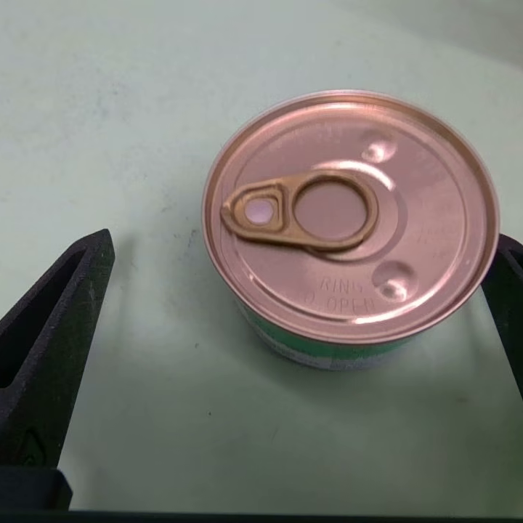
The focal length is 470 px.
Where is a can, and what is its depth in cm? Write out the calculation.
Position in the image: (351, 208)
Endpoints: (236, 296), (464, 139)
Apparent size = sqrt((464 - 236)**2 + (296 - 139)**2) = 277 px
Physical size ~ 6.6 cm
Distance from the camera = focal length * physical size / apparent size = 470 * 6.6 / 277 = 11.2 cm
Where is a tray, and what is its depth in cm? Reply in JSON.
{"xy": [6, 126], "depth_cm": 17.5}
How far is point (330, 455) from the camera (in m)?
0.120
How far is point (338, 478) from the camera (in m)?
0.118
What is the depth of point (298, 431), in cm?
12.3
